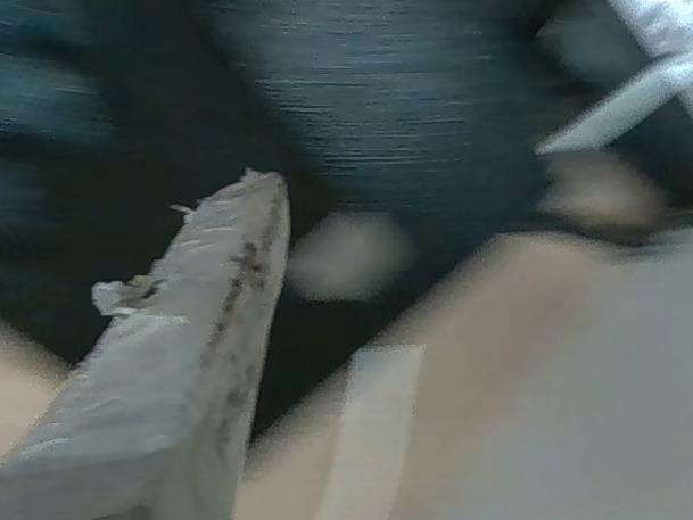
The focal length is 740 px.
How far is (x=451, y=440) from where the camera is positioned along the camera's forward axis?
0.529 metres

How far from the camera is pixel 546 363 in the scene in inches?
20.84

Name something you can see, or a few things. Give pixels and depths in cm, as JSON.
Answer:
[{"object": "dark case", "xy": [364, 39], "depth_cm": 20.3}]

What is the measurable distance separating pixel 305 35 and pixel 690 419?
35.9 centimetres

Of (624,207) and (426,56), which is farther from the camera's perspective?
(624,207)

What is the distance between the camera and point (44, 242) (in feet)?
0.658

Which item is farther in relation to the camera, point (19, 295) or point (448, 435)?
point (448, 435)

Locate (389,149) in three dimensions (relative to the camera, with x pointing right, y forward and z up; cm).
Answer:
(1.4, 22.2, 3.3)

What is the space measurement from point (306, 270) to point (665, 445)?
0.315 m

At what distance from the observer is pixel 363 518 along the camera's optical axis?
1.736ft

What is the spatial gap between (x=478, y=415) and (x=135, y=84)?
0.402m

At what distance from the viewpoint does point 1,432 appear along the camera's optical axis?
391 mm

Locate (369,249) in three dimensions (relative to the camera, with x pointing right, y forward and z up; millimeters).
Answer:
(8, 237, 3)

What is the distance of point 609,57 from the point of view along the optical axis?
0.345m

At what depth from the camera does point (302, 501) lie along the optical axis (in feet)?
1.627

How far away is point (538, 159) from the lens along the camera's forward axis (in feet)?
0.818

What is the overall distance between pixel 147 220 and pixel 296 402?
0.086 m
